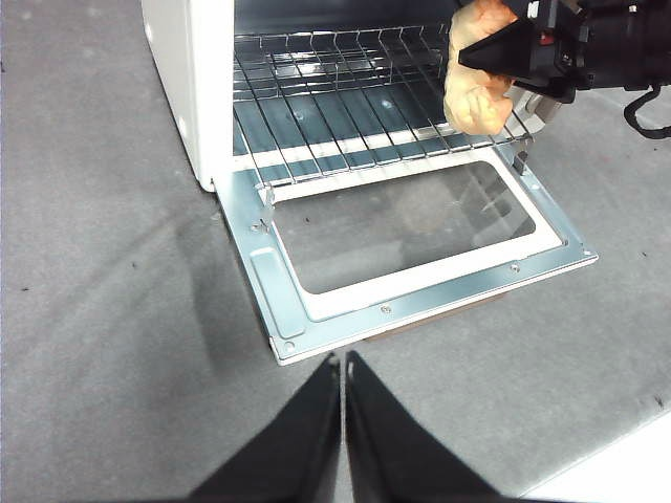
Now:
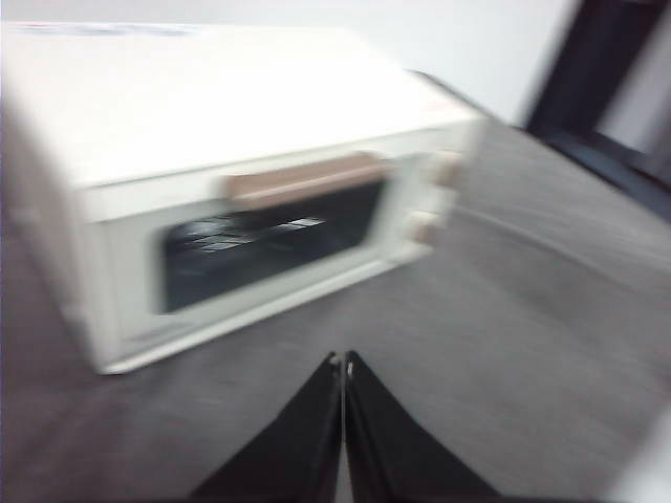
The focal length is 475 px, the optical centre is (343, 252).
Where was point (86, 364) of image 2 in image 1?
[193, 181]
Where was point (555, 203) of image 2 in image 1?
out of view
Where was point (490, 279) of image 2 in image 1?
[615, 173]
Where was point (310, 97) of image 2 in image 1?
out of view
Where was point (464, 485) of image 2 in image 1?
on the gripper
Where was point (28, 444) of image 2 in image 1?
[139, 239]
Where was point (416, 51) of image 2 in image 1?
out of view
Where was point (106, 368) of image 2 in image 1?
[209, 184]
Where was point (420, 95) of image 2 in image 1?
out of view
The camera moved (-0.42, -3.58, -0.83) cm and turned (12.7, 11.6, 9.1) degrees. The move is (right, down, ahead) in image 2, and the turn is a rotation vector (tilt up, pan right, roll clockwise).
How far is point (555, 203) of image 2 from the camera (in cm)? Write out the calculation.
Match in image 1: out of view, so can't triangulate
Depth ≈ 81.6 cm
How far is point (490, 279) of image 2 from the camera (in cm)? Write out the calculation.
Match in image 1: (615, 173)
Lens distortion: small
Without the rotation = (615, 173) rotated by (-12.7, -11.6, -9.1) degrees = (489, 251)
Parallax in y = 251 - 279 = -28 px
Pixels from centre = 251 - 252 = -1 px
Depth = (focal length × move down - pixels from centre × move ahead) / parallax = (475 × (-3.58) - (-1) × (-0.83)) / (-28) = (-1700.5 - 0.83) / (-28) = -1701.33 / (-28) = 60.8 cm
